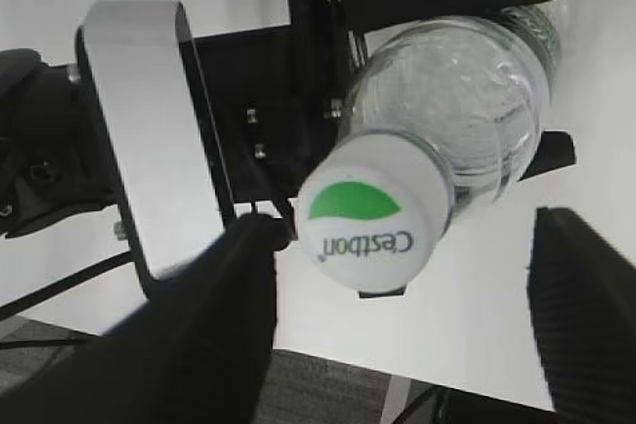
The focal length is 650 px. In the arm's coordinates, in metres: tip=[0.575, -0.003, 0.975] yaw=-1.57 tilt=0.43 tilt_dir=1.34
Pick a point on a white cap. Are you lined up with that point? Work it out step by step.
White cap: pixel (373, 207)
Spot straight below the gripper: (443, 209)
Gap right in the image ≈ -0.013 m
Gap up in the image ≈ 0.001 m
Image right, in the arm's axes = (cos(yaw), sin(yaw)) = (cos(-1.57), sin(-1.57)) = (0.001, -1.000)
Image up, in the arm's axes = (-sin(yaw), cos(yaw)) = (1.000, 0.001)
Move = gap right * image right + gap up * image up = -0.013 * (0.001, -1.000) + 0.001 * (1.000, 0.001) = (0.001, 0.013) m
Target = tip + move = (0.575, -0.003) + (0.001, 0.013) = (0.576, 0.010) m
Length of the move = sqrt(0.001^2 + 0.013^2) = 0.013 m
Lined up (within 0.02 m)? 0.013 < 0.02, so yes
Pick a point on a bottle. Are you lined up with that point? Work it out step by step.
Bottle: pixel (441, 111)
Spot straight below the gripper: (443, 209)
Gap right in the image ≈ -0.018 m
Gap up in the image ≈ 0.005 m
Image right, in the arm's axes = (cos(yaw), sin(yaw)) = (cos(-1.57), sin(-1.57)) = (0.001, -1.000)
Image up, in the arm's axes = (-sin(yaw), cos(yaw)) = (1.000, 0.001)
Move = gap right * image right + gap up * image up = -0.018 * (0.001, -1.000) + 0.005 * (1.000, 0.001) = (0.005, 0.018) m
Target = tip + move = (0.575, -0.003) + (0.005, 0.018) = (0.580, 0.015) m
Length of the move = sqrt(0.005^2 + 0.018^2) = 0.019 m
Lined up (within 0.02 m)? 0.019 < 0.02, so yes
